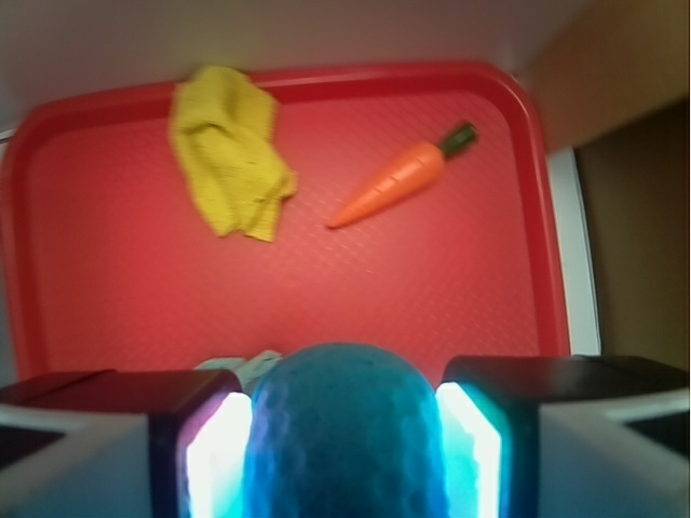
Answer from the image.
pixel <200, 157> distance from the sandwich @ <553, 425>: No sandwich visible
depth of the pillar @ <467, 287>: No pillar visible
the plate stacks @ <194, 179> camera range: Can't see any plate stacks
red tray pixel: <454, 314>
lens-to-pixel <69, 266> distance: 9.7 inches
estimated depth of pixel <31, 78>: 8.3 inches
